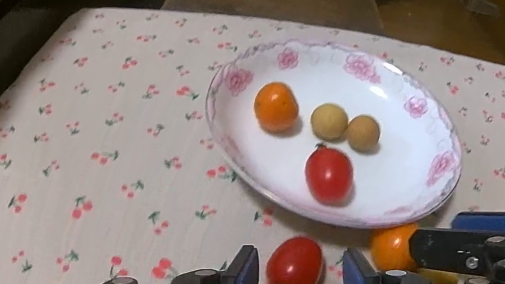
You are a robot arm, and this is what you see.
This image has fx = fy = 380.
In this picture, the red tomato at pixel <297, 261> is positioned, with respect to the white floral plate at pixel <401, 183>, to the left.
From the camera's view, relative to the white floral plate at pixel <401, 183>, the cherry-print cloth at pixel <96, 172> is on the left.
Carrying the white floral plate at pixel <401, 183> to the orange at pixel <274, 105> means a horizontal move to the left in the frame.
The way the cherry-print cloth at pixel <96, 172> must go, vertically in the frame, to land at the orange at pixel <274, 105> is up.
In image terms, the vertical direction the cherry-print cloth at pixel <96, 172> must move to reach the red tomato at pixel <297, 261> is down.
